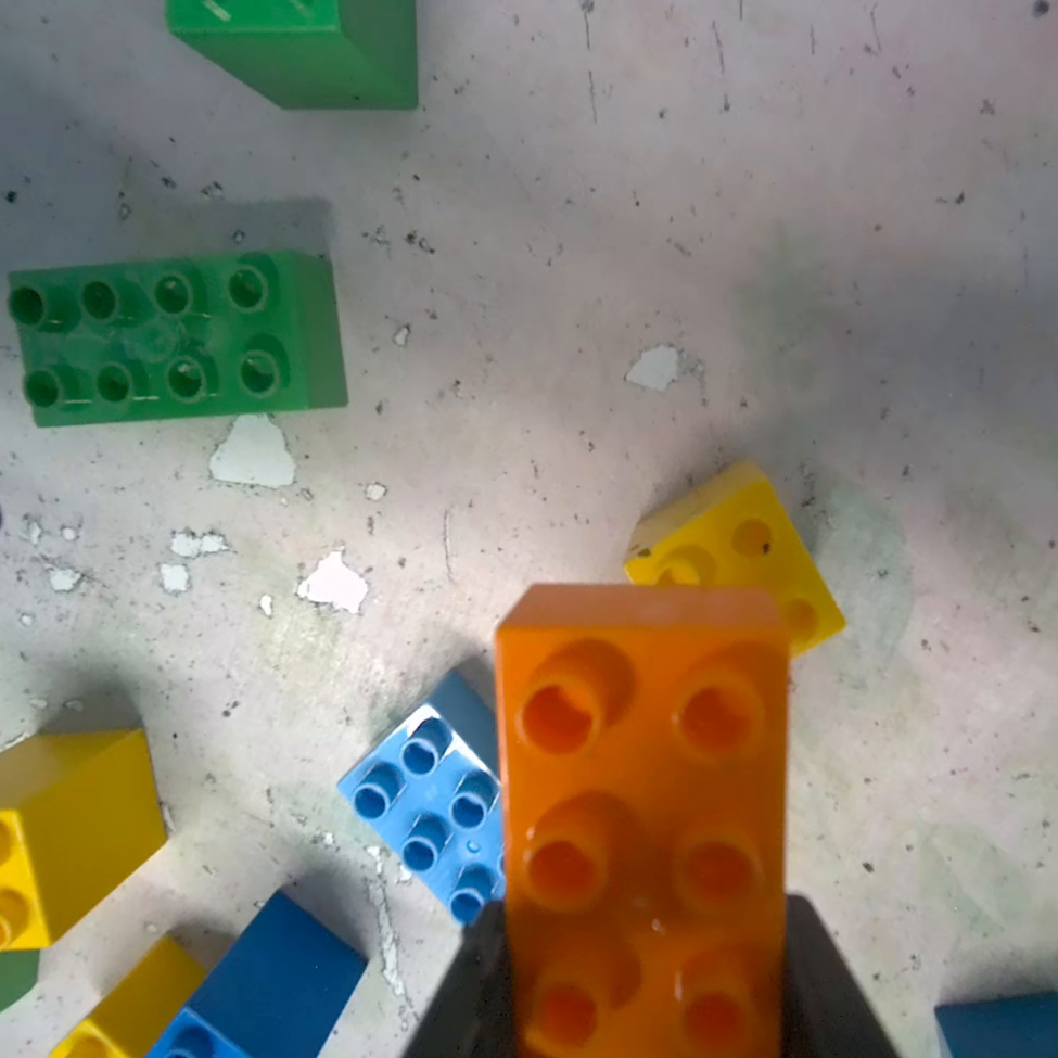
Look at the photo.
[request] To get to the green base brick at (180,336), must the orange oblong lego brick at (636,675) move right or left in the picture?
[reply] Left
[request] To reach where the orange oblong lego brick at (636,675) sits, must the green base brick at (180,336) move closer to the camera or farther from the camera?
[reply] Closer
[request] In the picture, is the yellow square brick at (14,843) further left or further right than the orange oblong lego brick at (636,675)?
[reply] Left
